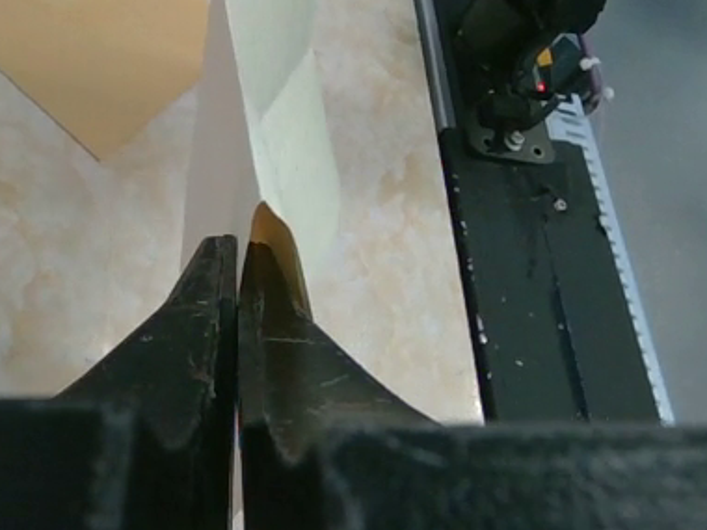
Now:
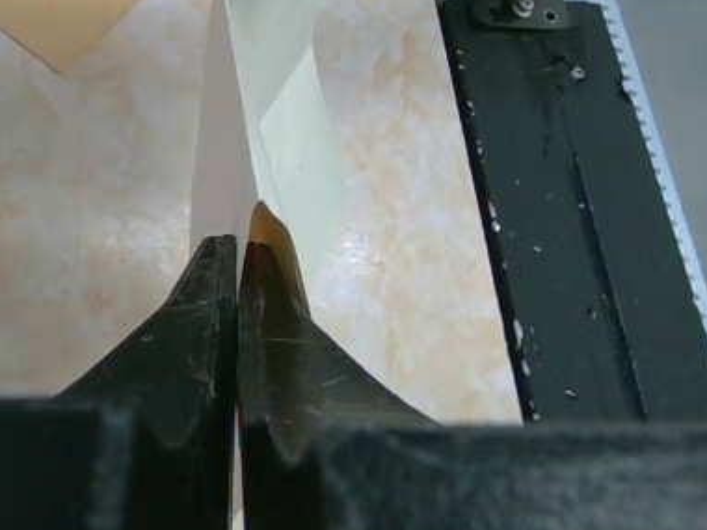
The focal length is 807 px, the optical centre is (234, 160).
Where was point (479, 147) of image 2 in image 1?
[470, 265]
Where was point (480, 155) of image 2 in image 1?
[471, 271]
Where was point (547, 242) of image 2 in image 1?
[529, 358]
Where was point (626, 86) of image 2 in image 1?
[602, 221]
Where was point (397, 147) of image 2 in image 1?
[396, 257]
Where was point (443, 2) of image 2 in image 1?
[443, 130]
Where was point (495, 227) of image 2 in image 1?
[482, 339]
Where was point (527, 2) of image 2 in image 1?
[518, 138]
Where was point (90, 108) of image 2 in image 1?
[122, 194]
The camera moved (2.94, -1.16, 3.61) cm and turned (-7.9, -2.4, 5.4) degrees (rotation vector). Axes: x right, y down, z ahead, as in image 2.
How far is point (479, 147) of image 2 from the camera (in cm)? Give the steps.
Same point in image 1: (470, 265)
Lens distortion: small
Corrected for the turn = (470, 265) rotated by (7.9, 2.4, -5.4) degrees = (509, 130)
Parallax in x = 509 − 479 = 30 px
Pixels from centre = 509 − 234 = 275 px
Depth = (focal length × move right − pixels from centre × move ahead) / parallax = (807 × 2.94 − 275 × 3.61) / 30 = (2372.58 − 992.75) / 30 = 1379.83 / 30 = 46.0 cm
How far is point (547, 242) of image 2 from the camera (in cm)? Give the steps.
Same point in image 1: (529, 358)
Lens distortion: small
Corrected for the turn = (529, 358) rotated by (7.9, 2.4, -5.4) degrees = (573, 216)
Parallax in x = 573 − 547 = 26 px
Pixels from centre = 573 − 234 = 339 px
Depth = (focal length × move right − pixels from centre × move ahead) / parallax = (807 × 2.94 − 339 × 3.61) / 26 = (2372.58 − 1223.79) / 26 = 1148.79 / 26 = 44.2 cm
